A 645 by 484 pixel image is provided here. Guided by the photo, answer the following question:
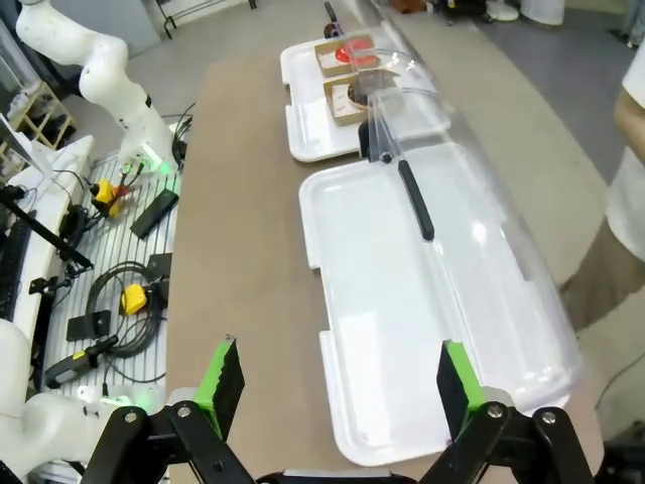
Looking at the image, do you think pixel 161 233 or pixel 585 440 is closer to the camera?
pixel 585 440

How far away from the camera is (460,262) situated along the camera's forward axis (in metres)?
0.309

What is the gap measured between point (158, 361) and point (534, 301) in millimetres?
687

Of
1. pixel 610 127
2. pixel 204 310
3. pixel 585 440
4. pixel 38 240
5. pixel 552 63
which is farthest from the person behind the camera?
pixel 552 63

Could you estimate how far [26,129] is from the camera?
2.174 m

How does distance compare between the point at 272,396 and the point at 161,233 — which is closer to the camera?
the point at 272,396

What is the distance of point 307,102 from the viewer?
0.750 meters

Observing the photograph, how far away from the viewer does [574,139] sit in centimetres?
167.5

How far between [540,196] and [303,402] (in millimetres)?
1604

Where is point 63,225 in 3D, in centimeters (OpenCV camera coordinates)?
(-79.7, -7.4, 90.4)

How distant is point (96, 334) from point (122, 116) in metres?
0.560

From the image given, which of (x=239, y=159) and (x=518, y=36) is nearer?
(x=239, y=159)

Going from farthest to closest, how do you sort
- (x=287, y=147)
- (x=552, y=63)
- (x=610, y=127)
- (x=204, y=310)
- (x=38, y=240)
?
(x=552, y=63), (x=610, y=127), (x=38, y=240), (x=287, y=147), (x=204, y=310)

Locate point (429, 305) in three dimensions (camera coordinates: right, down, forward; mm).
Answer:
(139, 75, 481)

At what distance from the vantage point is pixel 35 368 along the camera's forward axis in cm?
71.7

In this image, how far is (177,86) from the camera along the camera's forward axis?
8.761 ft

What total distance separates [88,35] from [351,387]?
0.959 m

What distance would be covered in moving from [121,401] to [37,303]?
1.382ft

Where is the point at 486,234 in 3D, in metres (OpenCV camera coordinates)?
(0.152, -0.015, 0.328)

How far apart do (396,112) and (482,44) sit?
251.2 cm

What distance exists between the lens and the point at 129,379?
66.6 cm

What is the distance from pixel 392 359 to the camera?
454mm

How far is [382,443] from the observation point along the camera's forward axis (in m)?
0.400
